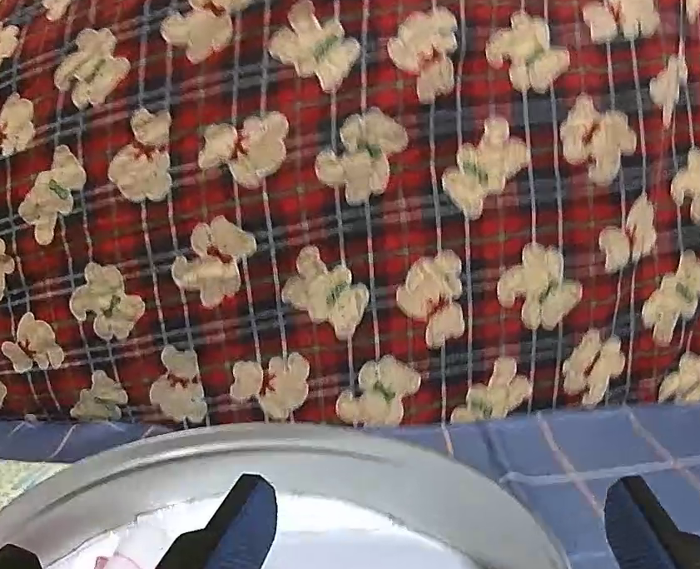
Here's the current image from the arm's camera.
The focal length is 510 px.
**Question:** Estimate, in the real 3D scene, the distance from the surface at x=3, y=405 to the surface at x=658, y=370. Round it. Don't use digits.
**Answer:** Sixty-nine centimetres

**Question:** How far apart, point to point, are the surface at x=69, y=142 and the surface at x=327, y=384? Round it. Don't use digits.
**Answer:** Thirty-two centimetres

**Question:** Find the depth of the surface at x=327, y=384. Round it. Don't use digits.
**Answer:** Forty-five centimetres

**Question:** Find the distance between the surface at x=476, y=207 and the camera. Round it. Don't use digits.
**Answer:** Forty-two centimetres

